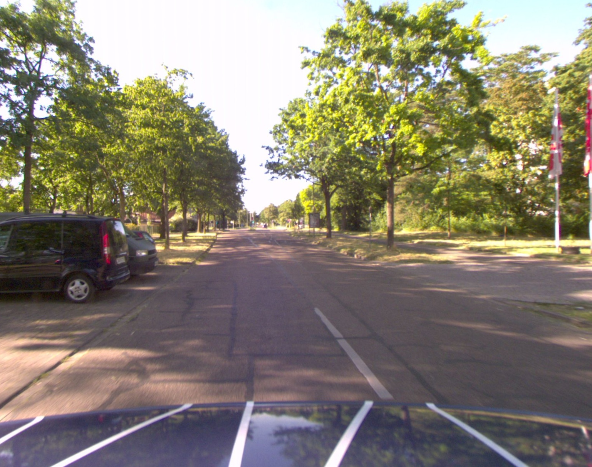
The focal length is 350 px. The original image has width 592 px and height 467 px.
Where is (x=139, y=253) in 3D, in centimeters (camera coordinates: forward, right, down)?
(909, -432, 55)

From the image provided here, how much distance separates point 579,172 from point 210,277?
17685 millimetres

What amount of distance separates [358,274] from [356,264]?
4226mm

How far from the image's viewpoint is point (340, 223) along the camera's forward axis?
63.0m

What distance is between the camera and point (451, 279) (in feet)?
41.3

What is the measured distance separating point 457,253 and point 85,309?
62.4ft

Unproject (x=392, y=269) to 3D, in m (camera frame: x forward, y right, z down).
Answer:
(15.36, 3.88, 1.49)

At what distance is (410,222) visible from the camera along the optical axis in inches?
1750

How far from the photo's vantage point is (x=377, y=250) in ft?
72.8

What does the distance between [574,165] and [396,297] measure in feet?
47.8

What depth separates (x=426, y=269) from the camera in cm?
1507

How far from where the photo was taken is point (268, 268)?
13.9m

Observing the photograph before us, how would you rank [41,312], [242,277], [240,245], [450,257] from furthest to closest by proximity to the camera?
[240,245] > [450,257] > [242,277] > [41,312]

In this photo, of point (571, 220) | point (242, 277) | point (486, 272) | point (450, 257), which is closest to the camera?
point (242, 277)

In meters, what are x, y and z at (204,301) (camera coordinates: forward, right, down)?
(7.72, -2.12, 1.53)

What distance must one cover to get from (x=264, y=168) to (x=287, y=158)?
223 inches

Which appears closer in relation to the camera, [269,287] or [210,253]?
[269,287]

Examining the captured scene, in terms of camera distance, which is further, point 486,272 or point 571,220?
point 571,220

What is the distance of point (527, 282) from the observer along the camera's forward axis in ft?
38.1

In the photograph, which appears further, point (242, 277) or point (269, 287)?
point (242, 277)

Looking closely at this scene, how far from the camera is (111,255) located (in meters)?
7.00

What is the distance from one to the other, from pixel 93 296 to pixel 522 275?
43.7 feet

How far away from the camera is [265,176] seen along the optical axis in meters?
33.8
